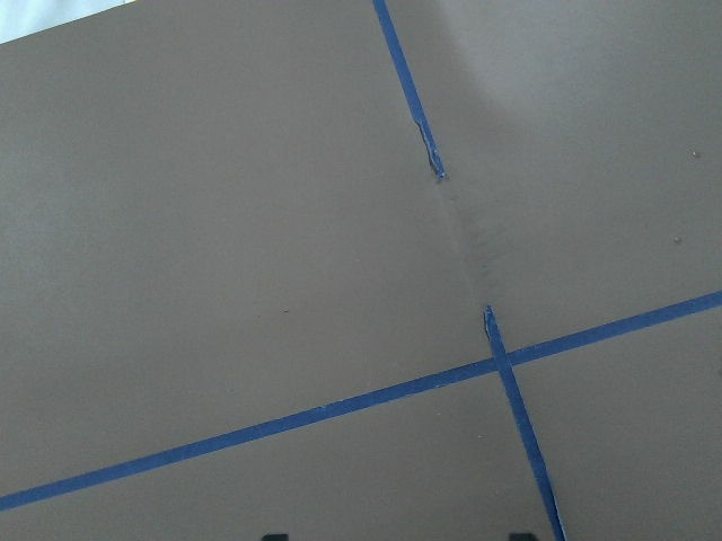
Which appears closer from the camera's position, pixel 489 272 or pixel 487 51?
pixel 489 272

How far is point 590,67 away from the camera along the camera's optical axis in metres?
0.42

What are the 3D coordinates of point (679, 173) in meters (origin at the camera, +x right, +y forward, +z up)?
(0.241, 0.396, 0.076)

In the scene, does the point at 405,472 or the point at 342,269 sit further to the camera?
the point at 342,269

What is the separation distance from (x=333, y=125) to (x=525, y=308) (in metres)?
0.21

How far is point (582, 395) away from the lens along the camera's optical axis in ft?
1.21

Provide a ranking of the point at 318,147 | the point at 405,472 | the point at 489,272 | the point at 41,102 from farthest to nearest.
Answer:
the point at 41,102, the point at 318,147, the point at 489,272, the point at 405,472

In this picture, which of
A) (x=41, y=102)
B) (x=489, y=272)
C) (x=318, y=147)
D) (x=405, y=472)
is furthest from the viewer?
(x=41, y=102)

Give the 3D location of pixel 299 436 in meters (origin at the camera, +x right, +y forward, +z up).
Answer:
(-0.045, 0.381, -0.119)

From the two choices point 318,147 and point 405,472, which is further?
point 318,147

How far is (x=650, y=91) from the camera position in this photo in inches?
16.23

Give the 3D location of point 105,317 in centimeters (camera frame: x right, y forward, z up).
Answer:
(-20.3, 41.5, -3.5)

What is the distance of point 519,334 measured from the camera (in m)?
0.38

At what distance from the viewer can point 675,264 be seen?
38.2 centimetres

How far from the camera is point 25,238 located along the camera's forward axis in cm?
43.7

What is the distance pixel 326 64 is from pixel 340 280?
0.614 feet

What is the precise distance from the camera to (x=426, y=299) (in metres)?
0.39

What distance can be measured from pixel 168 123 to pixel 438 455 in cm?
34.6

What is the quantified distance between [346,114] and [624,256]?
9.53 inches

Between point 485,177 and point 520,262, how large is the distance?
0.236ft

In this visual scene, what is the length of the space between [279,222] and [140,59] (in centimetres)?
20.3

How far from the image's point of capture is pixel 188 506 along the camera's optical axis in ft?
1.24

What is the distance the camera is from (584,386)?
37.0 cm
